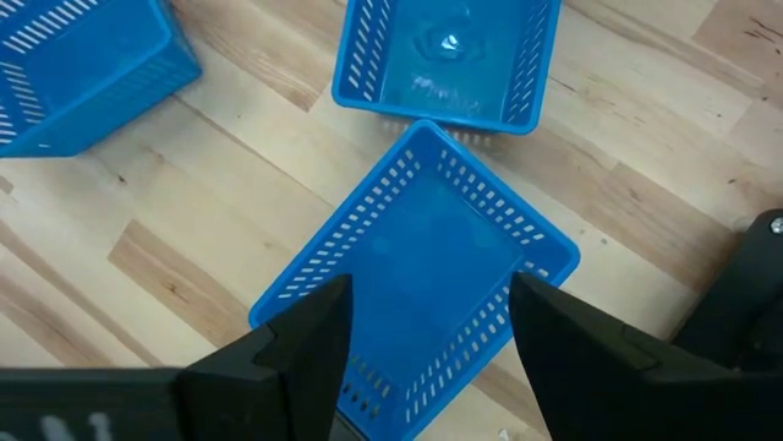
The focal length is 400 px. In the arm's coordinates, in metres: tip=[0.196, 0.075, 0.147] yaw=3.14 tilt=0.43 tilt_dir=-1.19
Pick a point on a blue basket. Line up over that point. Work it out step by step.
Blue basket: pixel (422, 262)
Going straight down, the gripper lands at: (451, 257)
Offset right in the image ~ -0.019 m
Offset up in the image ~ -0.004 m
Image right, in the arm's axes = (cos(yaw), sin(yaw)) = (cos(3.14), sin(3.14)) = (-1.000, 0.002)
Image up, in the arm's axes = (-sin(yaw), cos(yaw)) = (-0.002, -1.000)
Move = offset right * image right + offset up * image up = -0.019 * (-1.000, 0.002) + (-0.004) * (-0.002, -1.000) = (0.019, 0.004) m
New position = tip + move = (0.196, 0.075) + (0.019, 0.004) = (0.215, 0.079) m
Distance to move = sqrt(0.019**2 + 0.004**2) = 0.019 m
Already lined up (within 0.02 m)? 0.019 < 0.02, so yes
